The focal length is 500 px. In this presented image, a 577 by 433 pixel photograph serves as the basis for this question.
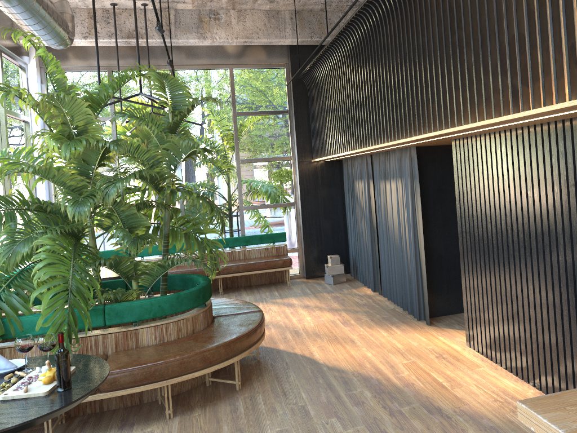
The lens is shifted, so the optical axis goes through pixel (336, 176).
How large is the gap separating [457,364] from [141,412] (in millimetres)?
2679

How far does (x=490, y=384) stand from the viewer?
13.1 ft

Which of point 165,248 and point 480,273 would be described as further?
point 165,248

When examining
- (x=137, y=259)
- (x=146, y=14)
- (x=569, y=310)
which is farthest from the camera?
(x=137, y=259)

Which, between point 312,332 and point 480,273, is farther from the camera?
point 312,332

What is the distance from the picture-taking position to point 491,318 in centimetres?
442

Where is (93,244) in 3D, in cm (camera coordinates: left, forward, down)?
(227, 469, 64)

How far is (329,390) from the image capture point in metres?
4.11

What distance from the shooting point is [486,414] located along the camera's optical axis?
3.54 meters

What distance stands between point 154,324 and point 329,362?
1637 millimetres

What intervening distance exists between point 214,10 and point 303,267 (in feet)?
14.8

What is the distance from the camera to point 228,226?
8573 mm

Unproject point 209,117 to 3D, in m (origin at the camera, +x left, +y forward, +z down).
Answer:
(2.15, 8.53, -1.00)

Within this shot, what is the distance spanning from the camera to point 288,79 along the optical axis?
347 inches

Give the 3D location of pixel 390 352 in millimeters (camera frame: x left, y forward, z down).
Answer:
(-536, 4887, 1715)

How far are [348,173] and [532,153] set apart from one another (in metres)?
4.84

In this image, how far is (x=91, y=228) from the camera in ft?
15.4

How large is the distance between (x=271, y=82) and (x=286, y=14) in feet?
4.16

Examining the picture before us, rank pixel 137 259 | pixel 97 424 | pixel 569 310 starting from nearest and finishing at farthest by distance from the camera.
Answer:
pixel 569 310, pixel 97 424, pixel 137 259

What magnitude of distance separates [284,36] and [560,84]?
594cm

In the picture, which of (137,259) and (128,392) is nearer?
(128,392)

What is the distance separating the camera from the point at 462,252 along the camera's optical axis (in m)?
4.86

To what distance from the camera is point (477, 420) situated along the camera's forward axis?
3455 mm
